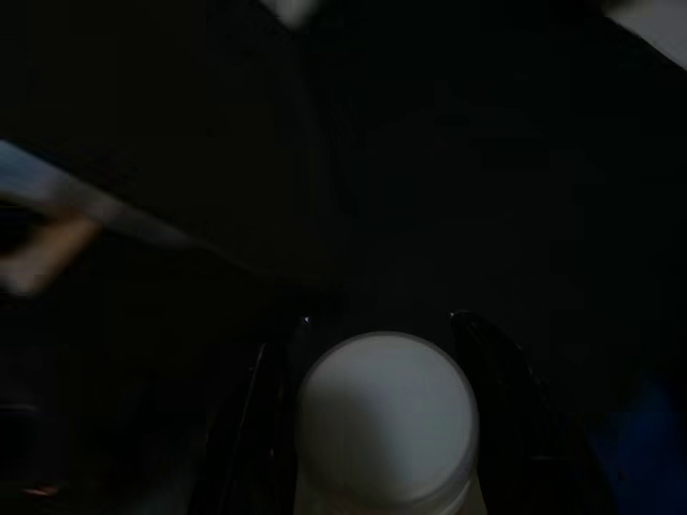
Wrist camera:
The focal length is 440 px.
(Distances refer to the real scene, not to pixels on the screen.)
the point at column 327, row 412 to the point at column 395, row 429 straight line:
1.3 cm
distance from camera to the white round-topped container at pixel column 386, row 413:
8.0 cm
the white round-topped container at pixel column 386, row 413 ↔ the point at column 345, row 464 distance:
1.2 cm
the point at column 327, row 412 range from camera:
8.1 cm
